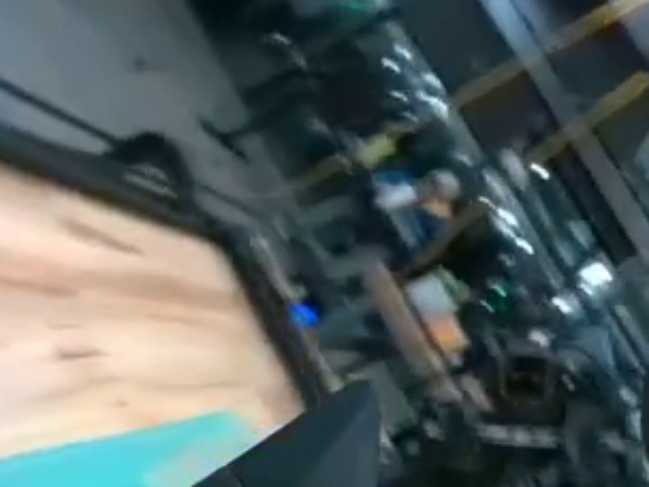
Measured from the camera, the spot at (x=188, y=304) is 65 cm away.
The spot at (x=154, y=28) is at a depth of 453 cm.
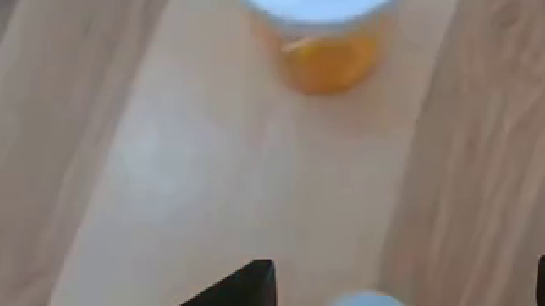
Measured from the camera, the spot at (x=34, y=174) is 18 cm away.
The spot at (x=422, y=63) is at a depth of 17 cm.
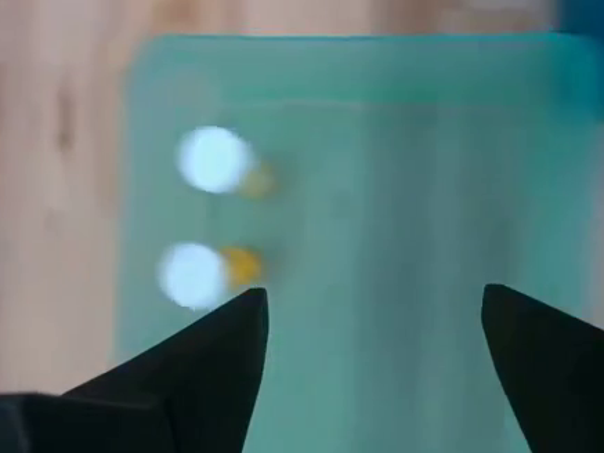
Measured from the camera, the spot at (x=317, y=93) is 24 cm away.
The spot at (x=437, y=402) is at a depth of 23 cm.
